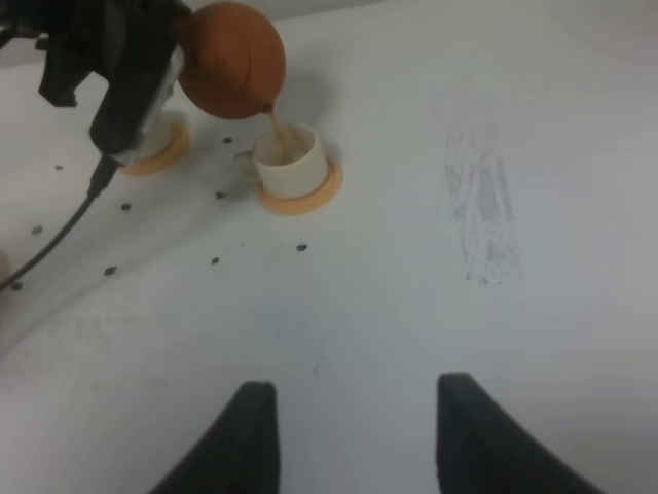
Is the orange coaster at (309, 199) less than 28 cm away from where the picture was taken? Reply YES or NO.
NO
Is it the white teacup at (290, 159) or the tabletop at (463, 310) that's farther from the camera?
The white teacup
How far off is point (492, 322) from whoever took this picture?
40.0 cm
